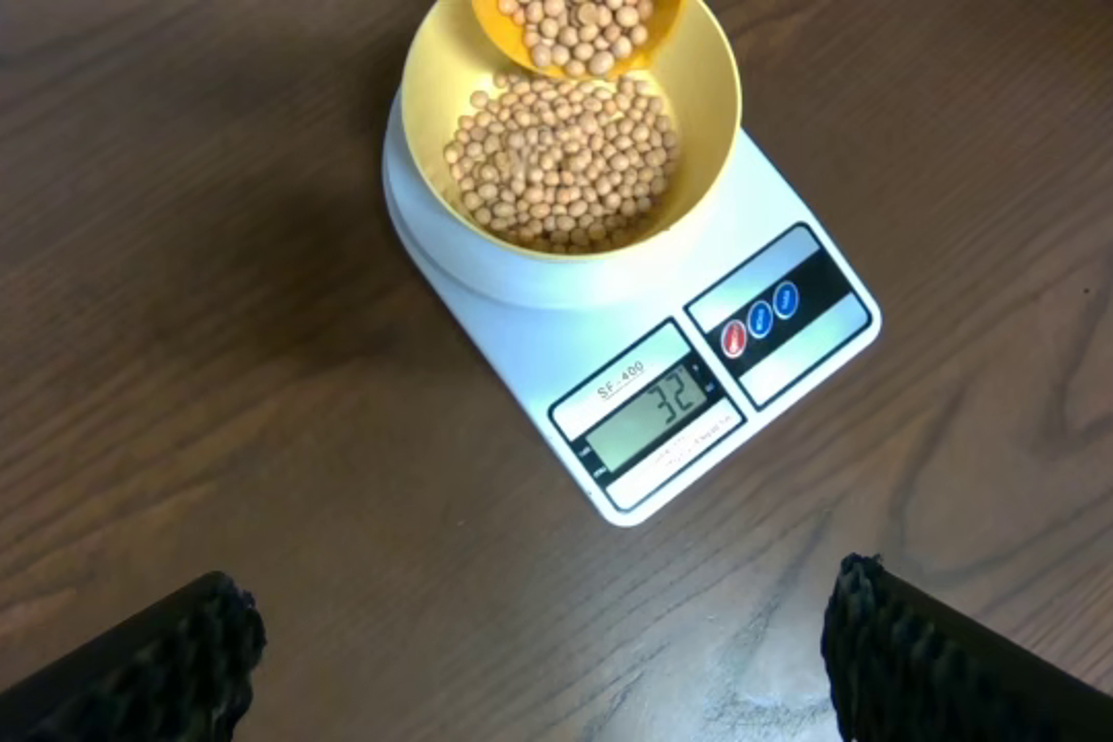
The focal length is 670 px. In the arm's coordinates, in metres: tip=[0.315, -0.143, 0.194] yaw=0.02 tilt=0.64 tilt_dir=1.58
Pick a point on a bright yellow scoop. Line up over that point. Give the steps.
Bright yellow scoop: pixel (503, 31)
Where the gripper would land: (535, 532)
Gap right in the image ≈ -0.013 m
Gap up in the image ≈ 0.180 m
Image right, in the arm's axes = (cos(yaw), sin(yaw)) = (cos(0.02), sin(0.02)) = (1.000, 0.020)
Image up, in the arm's axes = (-sin(yaw), cos(yaw)) = (-0.020, 1.000)
Move = gap right × image right + gap up × image up = -0.013 × (1.000, 0.020) + 0.180 × (-0.020, 1.000) = (-0.017, 0.180) m
Target = tip + move = (0.315, -0.143) + (-0.017, 0.180) = (0.298, 0.037) m
Length of the move = √((-0.017)² + 0.180²) = 0.181 m
Lined up before moving (within 0.02 m)? 0.181 ≥ 0.02, so no
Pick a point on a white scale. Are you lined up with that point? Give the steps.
White scale: pixel (650, 380)
Where the gripper would land: (535, 532)
Gap right in the image ≈ 0.048 m
Gap up in the image ≈ 0.064 m
Image right, in the arm's axes = (cos(yaw), sin(yaw)) = (cos(0.02), sin(0.02)) = (1.000, 0.020)
Image up, in the arm's axes = (-sin(yaw), cos(yaw)) = (-0.020, 1.000)
Move = gap right × image right + gap up × image up = 0.048 × (1.000, 0.020) + 0.064 × (-0.020, 1.000) = (0.047, 0.065) m
Target = tip + move = (0.315, -0.143) + (0.047, 0.065) = (0.362, -0.078) m
Length of the move = √(0.047² + 0.065²) = 0.080 m
Lined up (within 0.02 m)? 0.080 ≥ 0.02, so no
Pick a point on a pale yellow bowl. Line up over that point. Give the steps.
Pale yellow bowl: pixel (452, 62)
Where the gripper would land: (535, 532)
Gap right in the image ≈ -0.033 m
Gap up in the image ≈ 0.174 m
Image right, in the arm's axes = (cos(yaw), sin(yaw)) = (cos(0.02), sin(0.02)) = (1.000, 0.020)
Image up, in the arm's axes = (-sin(yaw), cos(yaw)) = (-0.020, 1.000)
Move = gap right × image right + gap up × image up = -0.033 × (1.000, 0.020) + 0.174 × (-0.020, 1.000) = (-0.036, 0.173) m
Target = tip + move = (0.315, -0.143) + (-0.036, 0.173) = (0.279, 0.030) m
Length of the move = √((-0.036)² + 0.173²) = 0.177 m
Lined up before moving (within 0.02 m)? 0.177 ≥ 0.02, so no
